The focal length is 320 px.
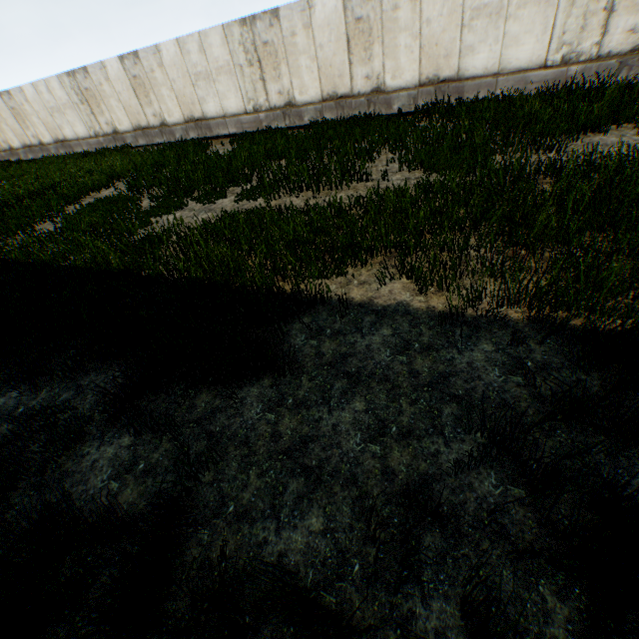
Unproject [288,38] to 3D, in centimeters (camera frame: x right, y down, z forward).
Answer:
(-115, -1025, 1166)

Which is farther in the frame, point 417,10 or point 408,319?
point 417,10

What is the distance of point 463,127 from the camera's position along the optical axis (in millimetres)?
7828

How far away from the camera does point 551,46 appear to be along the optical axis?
30.5 feet

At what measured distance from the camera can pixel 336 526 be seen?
2.21 meters

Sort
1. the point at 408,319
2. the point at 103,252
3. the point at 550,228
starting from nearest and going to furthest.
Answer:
the point at 408,319
the point at 550,228
the point at 103,252

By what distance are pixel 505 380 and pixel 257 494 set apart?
2.31m

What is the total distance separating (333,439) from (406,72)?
1291 cm

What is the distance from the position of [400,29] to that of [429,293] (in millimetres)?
11129

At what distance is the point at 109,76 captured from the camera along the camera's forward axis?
1550 cm

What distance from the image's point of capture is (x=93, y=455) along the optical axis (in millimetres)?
3002

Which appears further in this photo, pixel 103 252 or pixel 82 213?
pixel 82 213

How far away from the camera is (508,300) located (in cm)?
340

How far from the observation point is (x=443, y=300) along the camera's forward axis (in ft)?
12.5

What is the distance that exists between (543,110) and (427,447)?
910 cm

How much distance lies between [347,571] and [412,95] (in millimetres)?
13635

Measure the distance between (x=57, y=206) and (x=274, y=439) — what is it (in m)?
11.9

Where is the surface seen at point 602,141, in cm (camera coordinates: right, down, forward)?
(593, -373, 669)

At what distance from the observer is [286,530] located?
225 cm

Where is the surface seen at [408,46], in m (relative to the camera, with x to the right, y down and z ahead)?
(2.94, -8.97, 10.50)

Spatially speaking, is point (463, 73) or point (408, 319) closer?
point (408, 319)

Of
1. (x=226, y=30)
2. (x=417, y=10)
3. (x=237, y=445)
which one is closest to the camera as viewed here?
(x=237, y=445)

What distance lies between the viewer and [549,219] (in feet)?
13.6
